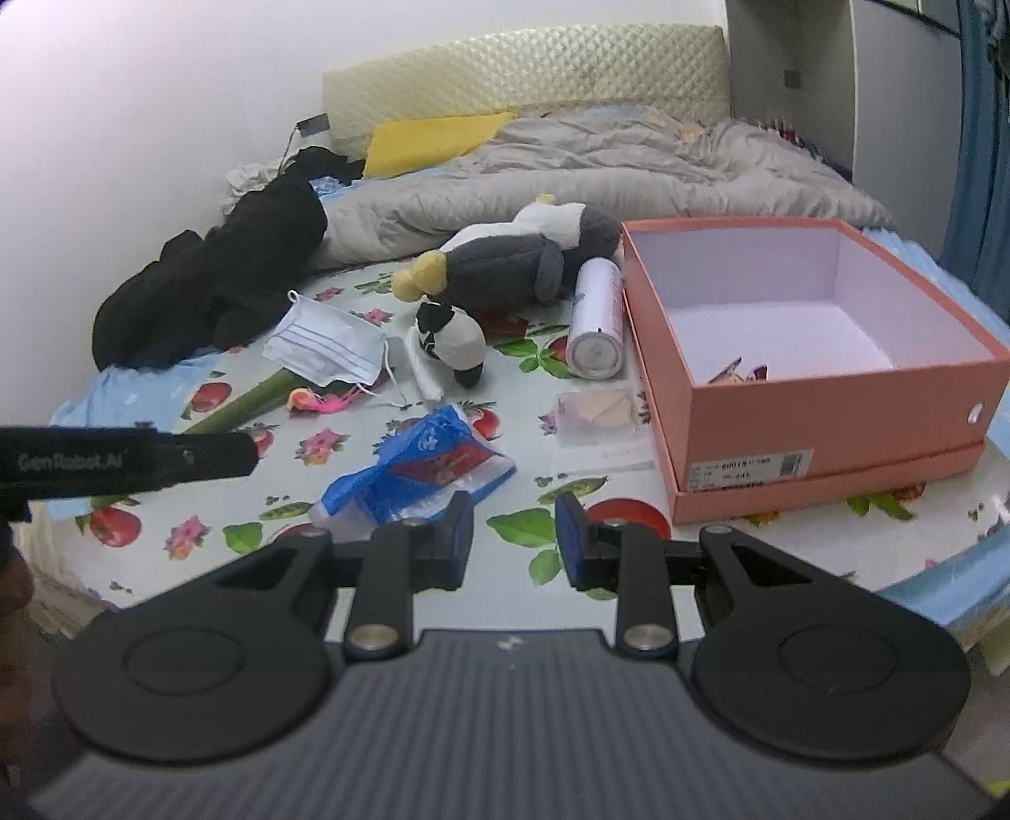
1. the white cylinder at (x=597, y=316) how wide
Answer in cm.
About 5.5 cm across.
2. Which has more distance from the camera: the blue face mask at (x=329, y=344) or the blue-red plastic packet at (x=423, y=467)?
The blue face mask is the farther one.
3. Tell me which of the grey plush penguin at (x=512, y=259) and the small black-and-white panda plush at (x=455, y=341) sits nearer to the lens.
Should be the small black-and-white panda plush.
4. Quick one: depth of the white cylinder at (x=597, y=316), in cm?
I'd estimate 47.6 cm.
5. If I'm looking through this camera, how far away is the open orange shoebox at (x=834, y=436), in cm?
The camera is 26.1 cm from the open orange shoebox at (x=834, y=436).
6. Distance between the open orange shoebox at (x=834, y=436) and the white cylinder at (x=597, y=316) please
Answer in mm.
Just about 273 mm.
